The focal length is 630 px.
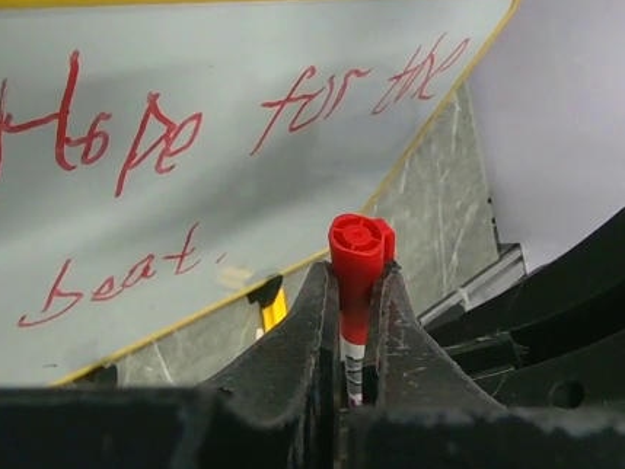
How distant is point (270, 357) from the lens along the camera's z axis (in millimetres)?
91

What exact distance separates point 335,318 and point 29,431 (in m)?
0.08

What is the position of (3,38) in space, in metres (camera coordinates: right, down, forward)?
(-0.082, -0.053, 0.176)

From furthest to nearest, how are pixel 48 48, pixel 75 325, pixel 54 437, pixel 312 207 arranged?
pixel 312 207
pixel 75 325
pixel 48 48
pixel 54 437

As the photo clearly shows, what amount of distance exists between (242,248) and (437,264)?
36.8 centimetres

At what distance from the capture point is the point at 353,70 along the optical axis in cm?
31.7

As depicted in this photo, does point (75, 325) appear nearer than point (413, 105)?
Yes

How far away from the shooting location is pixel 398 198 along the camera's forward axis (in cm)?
68.2

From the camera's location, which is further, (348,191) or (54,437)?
(348,191)

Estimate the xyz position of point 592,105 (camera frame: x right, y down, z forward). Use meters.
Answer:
(0.353, -0.163, 0.750)

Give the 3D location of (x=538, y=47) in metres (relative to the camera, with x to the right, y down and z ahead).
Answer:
(0.293, -0.243, 0.776)

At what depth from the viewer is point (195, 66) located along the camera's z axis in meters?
0.24

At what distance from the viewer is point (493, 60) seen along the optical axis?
2.702 ft

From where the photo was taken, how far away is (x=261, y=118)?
29.8 cm

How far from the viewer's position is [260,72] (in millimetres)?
265

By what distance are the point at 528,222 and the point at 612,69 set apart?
240mm

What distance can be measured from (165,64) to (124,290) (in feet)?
0.53

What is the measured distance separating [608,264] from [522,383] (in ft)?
0.14

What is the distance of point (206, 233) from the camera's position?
361 millimetres

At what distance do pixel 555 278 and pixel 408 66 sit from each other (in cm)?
20.2

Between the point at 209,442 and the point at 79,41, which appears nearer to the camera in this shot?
the point at 209,442

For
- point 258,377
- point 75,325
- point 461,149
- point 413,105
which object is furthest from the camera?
point 461,149

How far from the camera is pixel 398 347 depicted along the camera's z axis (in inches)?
3.67
